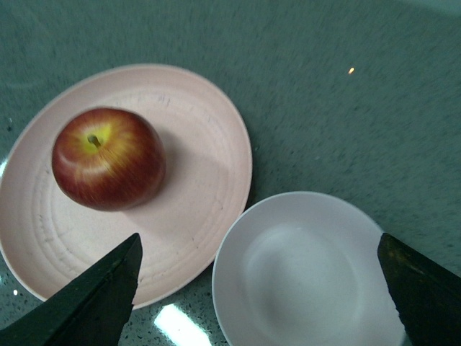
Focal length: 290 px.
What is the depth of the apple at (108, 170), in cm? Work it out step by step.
Actual size ~ 7.4 cm
Edges: (108, 108), (108, 210)
Size in the image = 210 - 108 = 102 px
Distance from the camera = focal length * actual size / size in the image = 290 * 7.4 / 102 = 21.0 cm
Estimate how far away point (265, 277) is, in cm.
22.1
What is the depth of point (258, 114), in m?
0.29
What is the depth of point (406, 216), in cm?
23.4
